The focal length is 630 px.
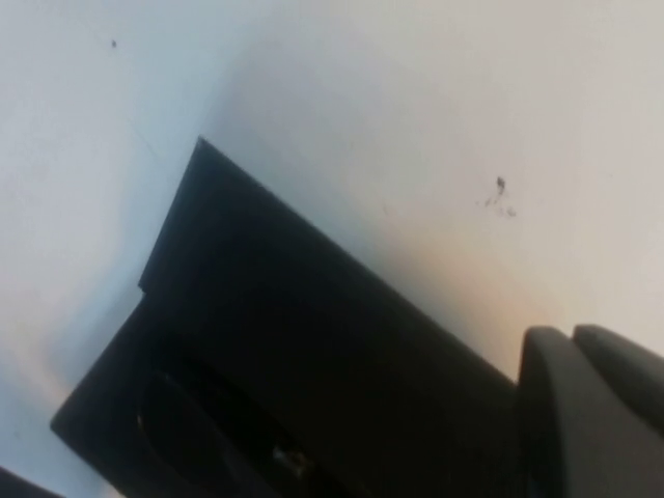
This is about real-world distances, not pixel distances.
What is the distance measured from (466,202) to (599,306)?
64 millimetres

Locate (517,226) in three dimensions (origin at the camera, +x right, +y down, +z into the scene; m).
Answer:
(0.074, -0.014, 0.251)

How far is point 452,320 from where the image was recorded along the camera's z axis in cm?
25.4

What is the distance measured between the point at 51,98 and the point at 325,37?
138 millimetres

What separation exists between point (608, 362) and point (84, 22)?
288 mm

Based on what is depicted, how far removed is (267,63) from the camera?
278 mm

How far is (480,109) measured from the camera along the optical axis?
10.22 inches

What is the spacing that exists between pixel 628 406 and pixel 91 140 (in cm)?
27.4

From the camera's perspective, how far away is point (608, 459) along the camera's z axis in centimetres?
7.6

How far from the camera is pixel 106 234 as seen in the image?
0.297m

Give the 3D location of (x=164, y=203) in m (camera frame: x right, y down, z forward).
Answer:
(-0.076, -0.027, 0.292)

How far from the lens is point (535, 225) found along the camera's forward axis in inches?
9.82

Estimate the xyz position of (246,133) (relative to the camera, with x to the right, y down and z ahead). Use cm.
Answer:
(-3.8, -5.8, 28.3)

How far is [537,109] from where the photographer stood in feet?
0.835

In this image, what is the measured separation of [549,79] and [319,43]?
0.321 feet

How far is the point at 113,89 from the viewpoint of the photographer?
29.8 centimetres

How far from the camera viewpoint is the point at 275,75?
277 mm

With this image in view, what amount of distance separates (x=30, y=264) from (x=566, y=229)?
9.71 inches
